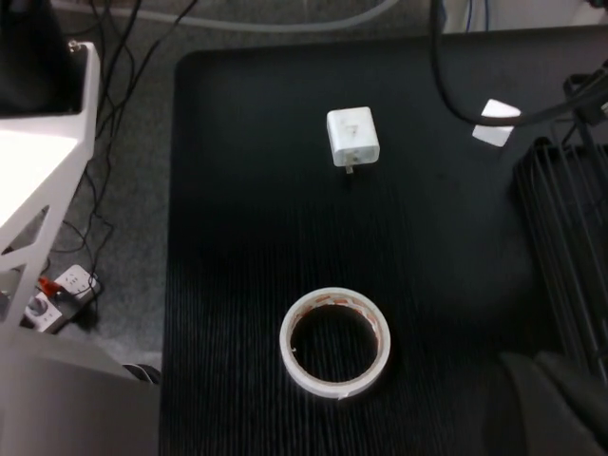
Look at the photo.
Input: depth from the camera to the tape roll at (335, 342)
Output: 50.5 cm
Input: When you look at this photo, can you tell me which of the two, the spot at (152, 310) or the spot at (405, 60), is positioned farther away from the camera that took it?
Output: the spot at (152, 310)
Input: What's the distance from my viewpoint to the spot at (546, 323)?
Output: 51.4 cm
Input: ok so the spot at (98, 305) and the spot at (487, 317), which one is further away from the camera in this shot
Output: the spot at (98, 305)
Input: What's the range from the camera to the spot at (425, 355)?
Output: 50.0 cm
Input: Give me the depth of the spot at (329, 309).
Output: 52.0 cm
